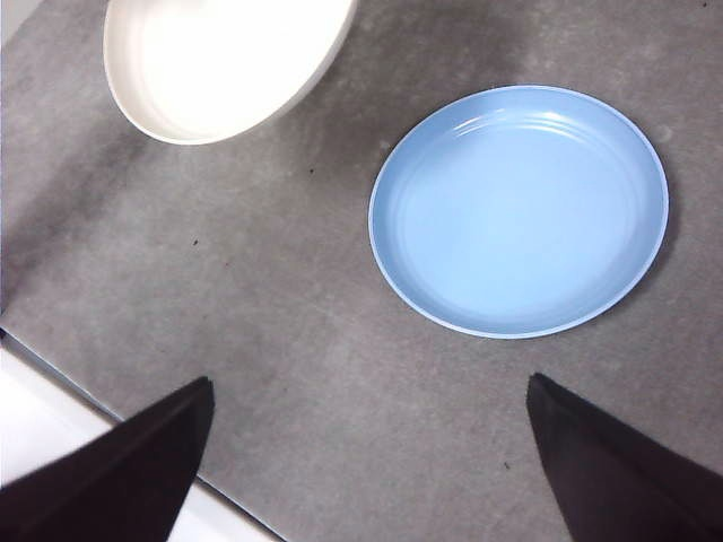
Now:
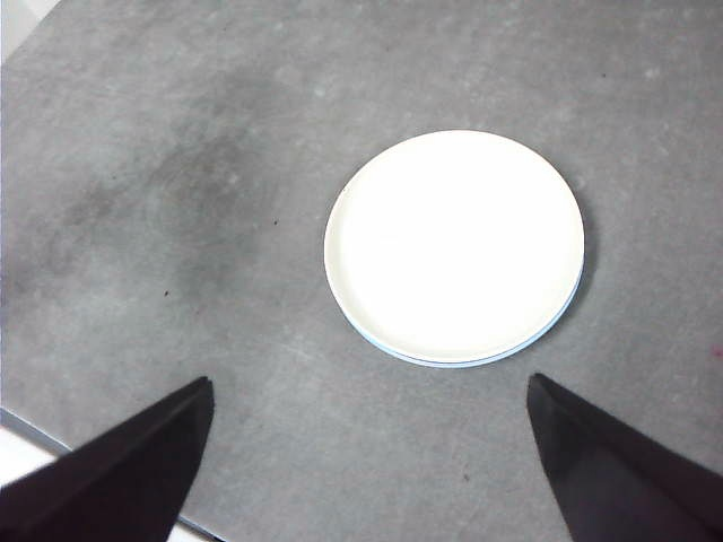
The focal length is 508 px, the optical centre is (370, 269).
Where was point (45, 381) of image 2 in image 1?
[73, 326]
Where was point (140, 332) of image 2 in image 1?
[167, 282]
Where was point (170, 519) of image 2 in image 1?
on the gripper
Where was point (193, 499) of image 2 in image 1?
[212, 460]
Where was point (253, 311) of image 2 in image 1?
[283, 266]
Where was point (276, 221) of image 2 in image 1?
[312, 169]
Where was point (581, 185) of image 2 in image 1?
[667, 136]
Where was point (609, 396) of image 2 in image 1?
[683, 387]
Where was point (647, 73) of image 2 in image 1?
out of view
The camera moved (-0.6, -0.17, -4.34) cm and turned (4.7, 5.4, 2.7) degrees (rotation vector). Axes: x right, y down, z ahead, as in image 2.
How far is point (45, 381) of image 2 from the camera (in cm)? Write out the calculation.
Same point in image 1: (73, 326)
Lens distortion: small
Corrected for the turn = (73, 326) rotated by (-4.7, -5.4, -2.7) degrees = (4, 390)
Shift in x = 4 - 45 = -41 px
Pixels from centre = 4 - 370 = -366 px
Depth = (focal length × move right - pixels from centre × move ahead) / shift = (508 × (-0.6) - (-366) × (-4.34)) / (-41) = (-304.8 - 1588.44) / (-41) = -1893.24 / (-41) = 46.2 cm
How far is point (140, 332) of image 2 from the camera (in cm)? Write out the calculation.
Same point in image 1: (167, 282)
Lens distortion: small
Corrected for the turn = (167, 282) rotated by (-4.7, -5.4, -2.7) degrees = (109, 337)
Shift in x = 109 - 140 = -31 px
Pixels from centre = 109 - 370 = -261 px
Depth = (focal length × move right - pixels from centre × move ahead) / shift = (508 × (-0.6) - (-261) × (-4.34)) / (-31) = (-304.8 - 1132.74) / (-31) = -1437.54 / (-31) = 46.4 cm
